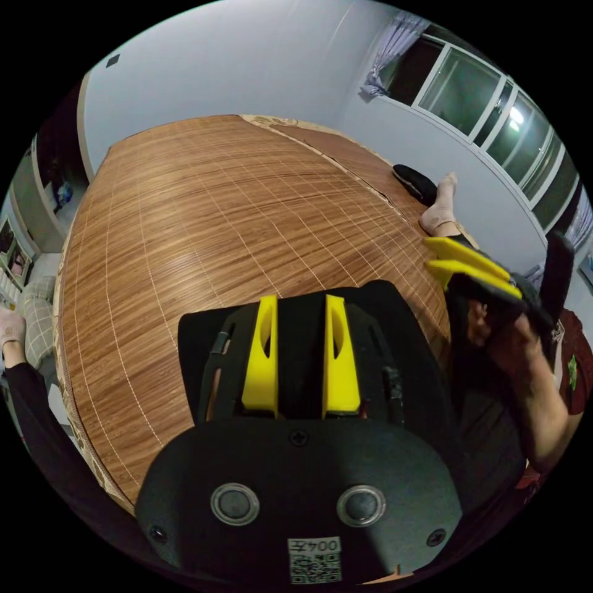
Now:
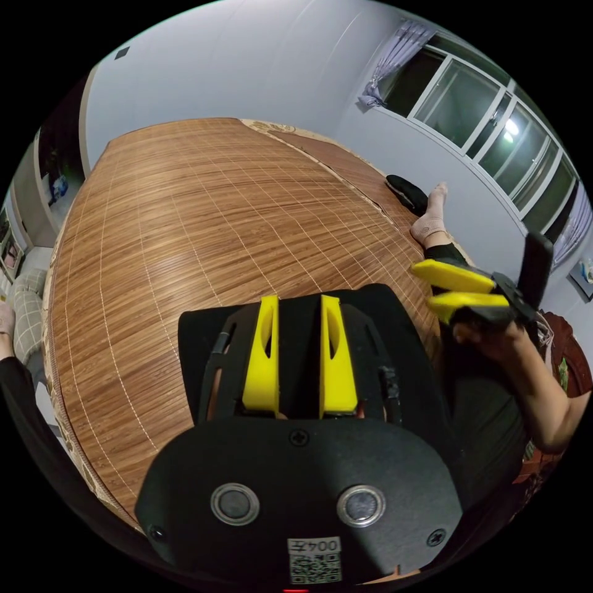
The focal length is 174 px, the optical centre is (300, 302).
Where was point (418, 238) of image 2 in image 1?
[427, 229]
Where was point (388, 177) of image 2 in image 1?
[395, 167]
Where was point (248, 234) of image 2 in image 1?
[249, 232]
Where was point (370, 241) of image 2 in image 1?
[376, 234]
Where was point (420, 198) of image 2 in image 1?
[429, 188]
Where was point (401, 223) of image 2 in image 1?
[409, 214]
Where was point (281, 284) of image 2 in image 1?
[283, 282]
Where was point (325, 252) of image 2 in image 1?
[328, 247]
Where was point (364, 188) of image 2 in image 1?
[370, 179]
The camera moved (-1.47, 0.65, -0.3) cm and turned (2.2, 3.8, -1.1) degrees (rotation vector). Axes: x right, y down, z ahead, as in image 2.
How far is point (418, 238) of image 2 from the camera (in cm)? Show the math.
Match in image 1: (427, 229)
Lens distortion: too large to triangulate
Estimated depth ≈ 58.2 cm
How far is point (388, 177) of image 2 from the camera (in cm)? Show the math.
Match in image 1: (395, 167)
Lens distortion: too large to triangulate
Estimated depth ≈ 85.0 cm
